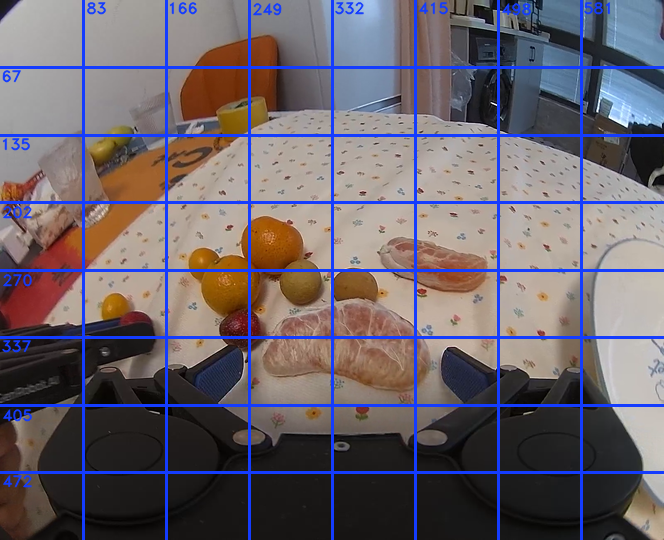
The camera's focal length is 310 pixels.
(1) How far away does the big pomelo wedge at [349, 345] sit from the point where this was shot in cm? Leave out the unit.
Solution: 16.0
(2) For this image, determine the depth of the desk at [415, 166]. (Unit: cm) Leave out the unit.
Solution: 29.3
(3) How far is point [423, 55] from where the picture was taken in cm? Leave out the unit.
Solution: 89.5
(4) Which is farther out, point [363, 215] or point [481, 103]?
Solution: point [481, 103]
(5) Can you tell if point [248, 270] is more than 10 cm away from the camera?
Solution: yes
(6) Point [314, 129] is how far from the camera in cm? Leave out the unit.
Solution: 40.7
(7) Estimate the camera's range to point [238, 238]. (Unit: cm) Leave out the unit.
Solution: 25.4
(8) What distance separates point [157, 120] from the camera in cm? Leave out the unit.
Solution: 45.9
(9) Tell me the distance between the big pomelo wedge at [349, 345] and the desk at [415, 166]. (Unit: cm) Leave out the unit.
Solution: 20.9
